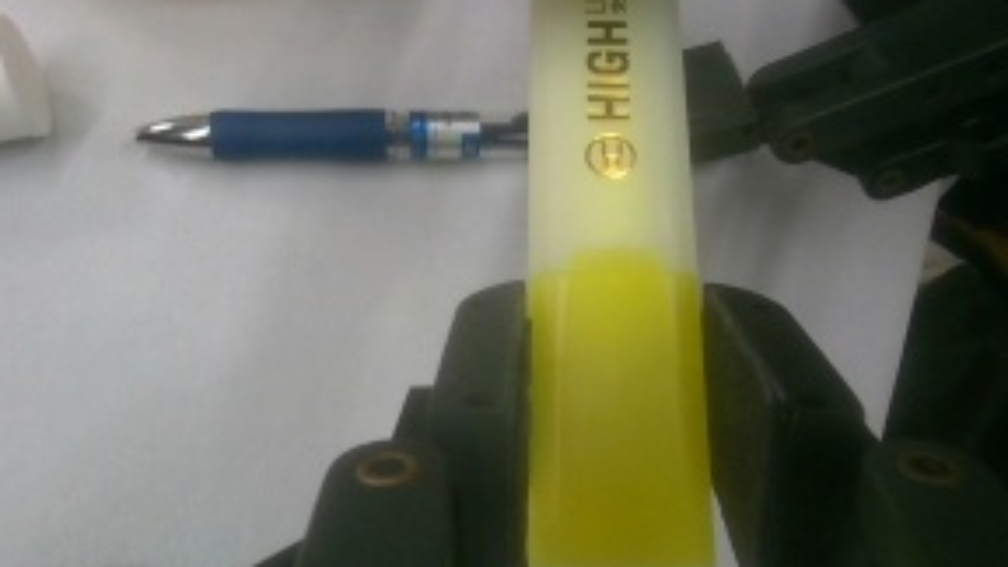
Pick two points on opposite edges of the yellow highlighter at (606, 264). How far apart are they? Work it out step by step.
Physical size ≈ 2.1 cm
Edge pixels: (530, 264), (694, 264)
Size in pixels = 694 − 530 = 164 px
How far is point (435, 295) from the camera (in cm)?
17.7
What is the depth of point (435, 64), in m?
0.195
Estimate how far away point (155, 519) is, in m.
0.151
